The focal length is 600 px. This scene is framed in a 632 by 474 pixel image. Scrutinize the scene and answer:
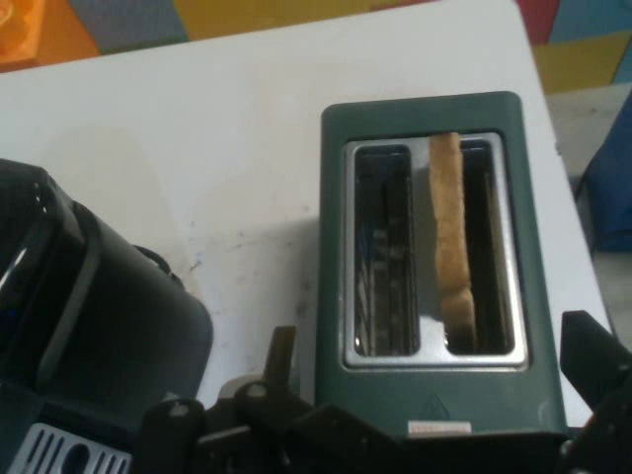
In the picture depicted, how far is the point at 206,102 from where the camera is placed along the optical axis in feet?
1.970

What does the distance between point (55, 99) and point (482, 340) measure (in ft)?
1.664

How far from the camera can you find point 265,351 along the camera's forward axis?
0.486m

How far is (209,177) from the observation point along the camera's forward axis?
1.847 ft

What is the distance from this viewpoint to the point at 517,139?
1.175ft

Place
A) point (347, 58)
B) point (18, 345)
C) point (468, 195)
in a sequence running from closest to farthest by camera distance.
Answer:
point (18, 345), point (468, 195), point (347, 58)

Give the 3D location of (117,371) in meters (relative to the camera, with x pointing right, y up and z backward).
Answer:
(-0.121, -0.082, -0.364)

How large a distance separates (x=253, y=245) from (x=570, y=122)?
87.5cm

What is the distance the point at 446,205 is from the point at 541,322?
0.083 meters

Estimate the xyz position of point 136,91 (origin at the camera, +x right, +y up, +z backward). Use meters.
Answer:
(-0.185, 0.149, -0.617)

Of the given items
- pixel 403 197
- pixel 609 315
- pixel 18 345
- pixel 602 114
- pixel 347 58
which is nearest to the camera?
pixel 18 345

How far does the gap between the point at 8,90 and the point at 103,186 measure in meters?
0.177

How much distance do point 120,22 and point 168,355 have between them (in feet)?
2.289

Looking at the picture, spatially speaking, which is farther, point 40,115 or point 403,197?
point 40,115

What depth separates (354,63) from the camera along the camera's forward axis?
1.962ft

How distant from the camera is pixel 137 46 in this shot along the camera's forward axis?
3.252 ft

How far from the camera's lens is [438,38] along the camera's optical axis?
597 mm

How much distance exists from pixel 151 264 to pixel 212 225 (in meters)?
0.140

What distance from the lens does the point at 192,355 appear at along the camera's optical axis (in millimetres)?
458

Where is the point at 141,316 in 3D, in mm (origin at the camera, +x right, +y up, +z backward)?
(-112, -51, -383)

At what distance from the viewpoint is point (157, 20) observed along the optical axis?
94.5 centimetres

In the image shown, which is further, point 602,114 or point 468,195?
point 602,114

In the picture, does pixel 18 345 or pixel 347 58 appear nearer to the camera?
pixel 18 345
